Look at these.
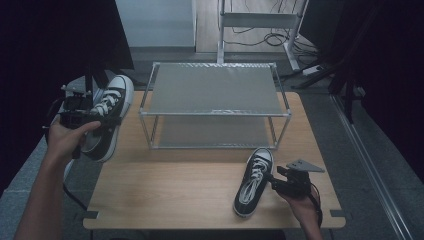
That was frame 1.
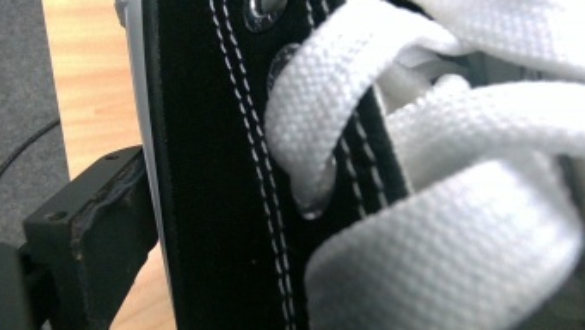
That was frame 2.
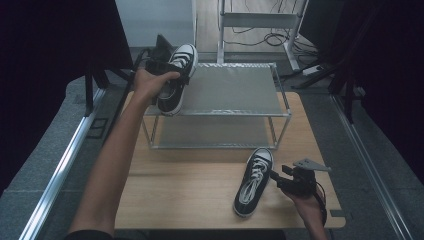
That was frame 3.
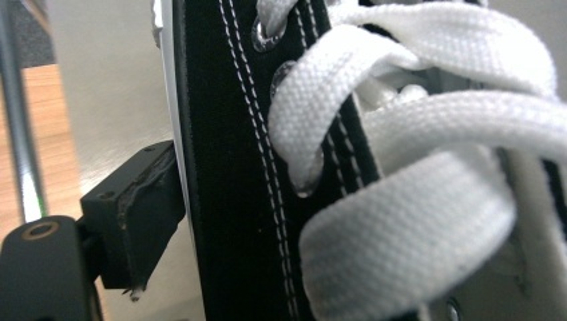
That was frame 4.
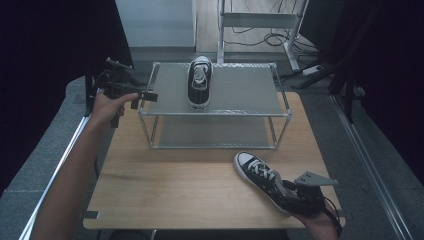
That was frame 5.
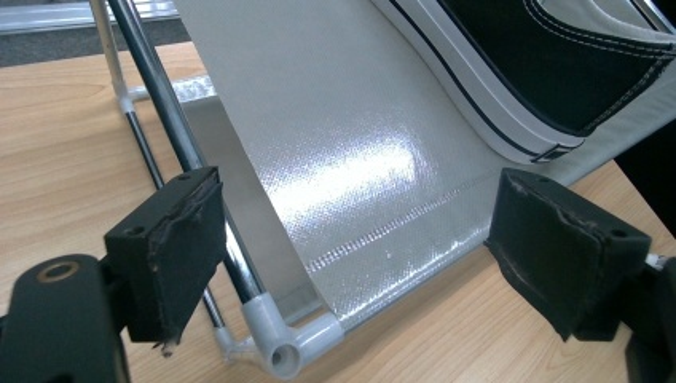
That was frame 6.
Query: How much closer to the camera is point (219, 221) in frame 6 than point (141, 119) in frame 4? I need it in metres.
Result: 0.063 metres
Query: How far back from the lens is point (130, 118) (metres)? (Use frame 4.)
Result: 0.161 metres
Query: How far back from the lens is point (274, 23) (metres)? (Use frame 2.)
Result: 0.066 metres
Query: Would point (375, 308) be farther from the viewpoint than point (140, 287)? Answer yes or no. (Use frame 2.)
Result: no
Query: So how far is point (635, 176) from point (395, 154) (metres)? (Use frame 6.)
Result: 0.671 metres
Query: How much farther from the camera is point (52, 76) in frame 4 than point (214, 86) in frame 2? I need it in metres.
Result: 0.266 metres
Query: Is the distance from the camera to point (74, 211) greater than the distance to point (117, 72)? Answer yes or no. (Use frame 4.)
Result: yes
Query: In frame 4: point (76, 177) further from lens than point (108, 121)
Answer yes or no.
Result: yes
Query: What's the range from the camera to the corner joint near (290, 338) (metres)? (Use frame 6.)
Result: 0.117 metres
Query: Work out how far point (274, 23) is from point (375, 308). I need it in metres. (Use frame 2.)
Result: 0.049 metres
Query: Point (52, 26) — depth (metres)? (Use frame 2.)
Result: 0.338 metres
